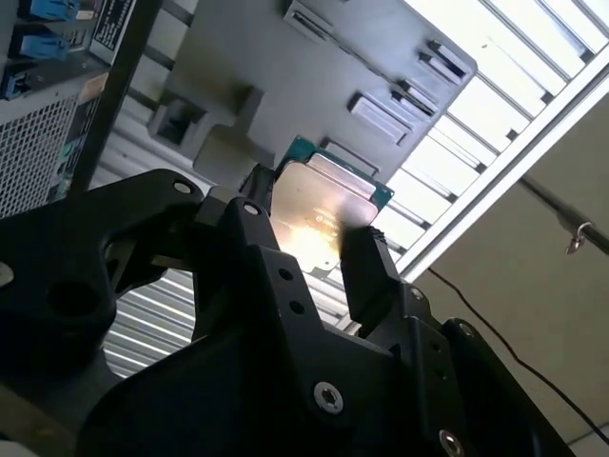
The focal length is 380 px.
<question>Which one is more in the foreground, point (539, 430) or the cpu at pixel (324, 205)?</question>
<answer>Point (539, 430).</answer>
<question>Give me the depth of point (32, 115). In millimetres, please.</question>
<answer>222 mm, roughly.</answer>
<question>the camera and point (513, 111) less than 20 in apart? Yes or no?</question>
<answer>Yes</answer>
